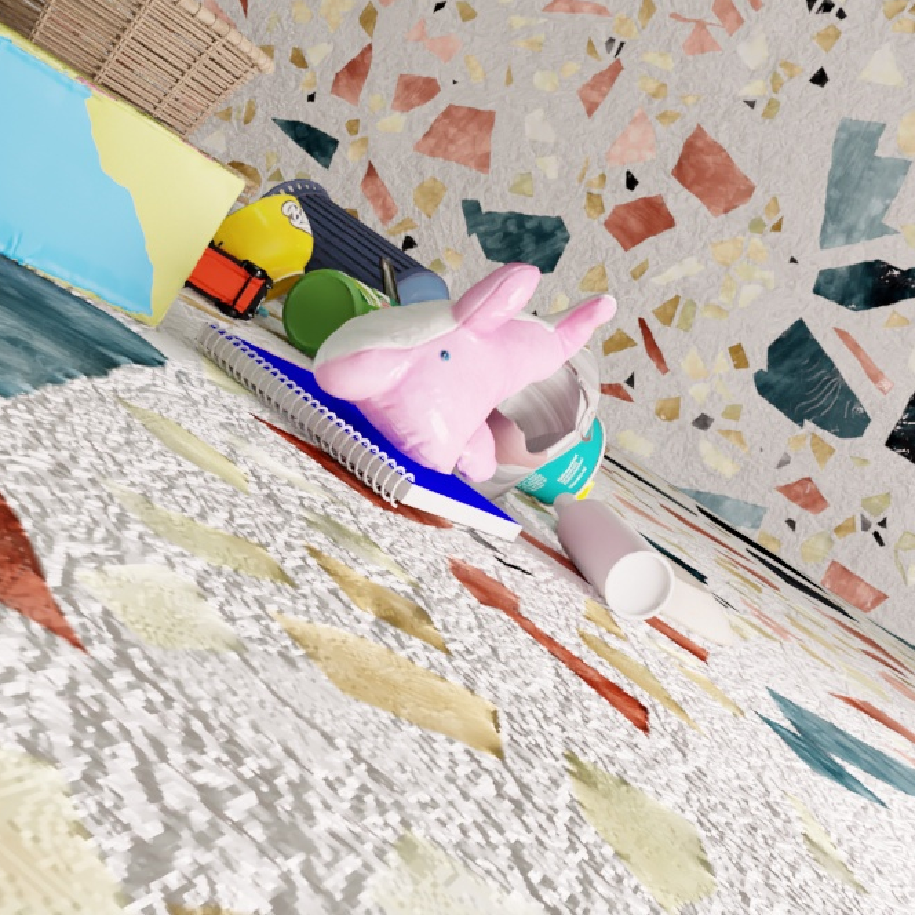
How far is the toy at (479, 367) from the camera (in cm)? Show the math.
Opposite edges: (535, 267), (412, 461)
Real span: about 15.9 cm
Apparent span = sqrt((535 - 412)^2 + (461 - 267)^2) = 230 px
Focal length: about 1260 px
Depth = focal length * real span / apparent span = 1260 * 15.9 / 230 = 87.1 cm
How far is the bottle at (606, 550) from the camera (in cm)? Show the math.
Opposite edges: (556, 500), (661, 607)
Real span: about 11.6 cm
Apparent span = sqrt((661 - 556)^2 + (607 - 500)^2) = 150 px
Depth = focal length * real span / apparent span = 1260 * 11.6 / 150 = 97.4 cm
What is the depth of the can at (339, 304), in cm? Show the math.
Opposite edges: (289, 343), (372, 288)
Real span: about 9.8 cm
Apparent span = sqrt((372 - 289)^2 + (343 - 288)^2) = 100 px
Depth = focal length * real span / apparent span = 1260 * 9.8 / 100 = 123.5 cm
